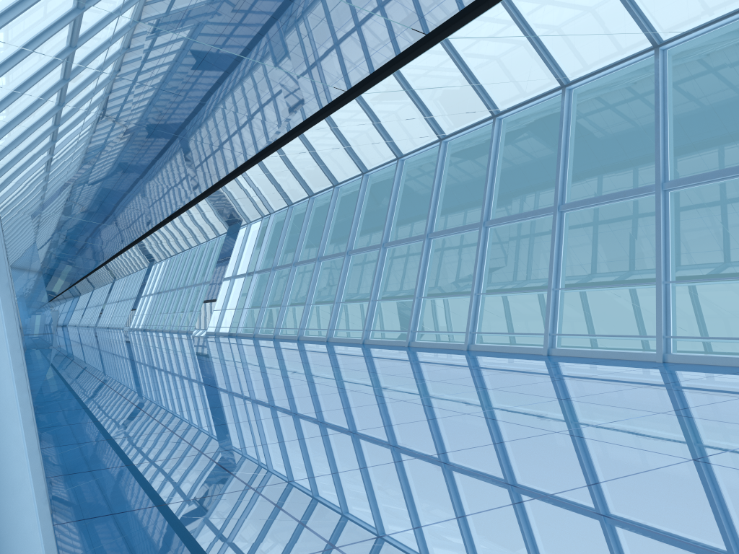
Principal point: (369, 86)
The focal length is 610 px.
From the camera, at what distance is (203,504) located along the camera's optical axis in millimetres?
2784

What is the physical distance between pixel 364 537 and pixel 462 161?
4597cm

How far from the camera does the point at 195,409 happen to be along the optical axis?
18.3 ft

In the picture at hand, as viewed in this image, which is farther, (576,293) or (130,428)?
(576,293)

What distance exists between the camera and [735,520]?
229 cm

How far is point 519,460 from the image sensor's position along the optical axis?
3282 millimetres

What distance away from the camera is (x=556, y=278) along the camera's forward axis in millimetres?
9762

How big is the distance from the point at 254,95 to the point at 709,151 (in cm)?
5805

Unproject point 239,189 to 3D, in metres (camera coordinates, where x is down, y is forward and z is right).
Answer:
(2.55, 15.18, -3.24)

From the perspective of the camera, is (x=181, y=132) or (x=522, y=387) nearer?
(x=522, y=387)

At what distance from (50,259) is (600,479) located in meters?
37.0

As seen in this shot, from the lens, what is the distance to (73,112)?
413 inches

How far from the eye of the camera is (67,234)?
78.7 feet

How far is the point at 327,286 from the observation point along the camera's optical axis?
120 feet

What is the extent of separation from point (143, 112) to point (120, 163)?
3.72 m

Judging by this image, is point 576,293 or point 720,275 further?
point 720,275

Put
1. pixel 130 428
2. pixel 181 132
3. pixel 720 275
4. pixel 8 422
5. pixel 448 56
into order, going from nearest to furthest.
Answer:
pixel 8 422
pixel 130 428
pixel 448 56
pixel 181 132
pixel 720 275

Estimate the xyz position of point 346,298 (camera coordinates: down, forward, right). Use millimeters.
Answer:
(12585, 36325, -1394)

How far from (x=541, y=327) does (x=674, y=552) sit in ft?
156

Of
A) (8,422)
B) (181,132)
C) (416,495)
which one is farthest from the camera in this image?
(181,132)

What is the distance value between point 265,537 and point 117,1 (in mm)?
5748

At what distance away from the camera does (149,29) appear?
24.1 feet

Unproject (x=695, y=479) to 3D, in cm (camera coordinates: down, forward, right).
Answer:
(181, 281, 150)
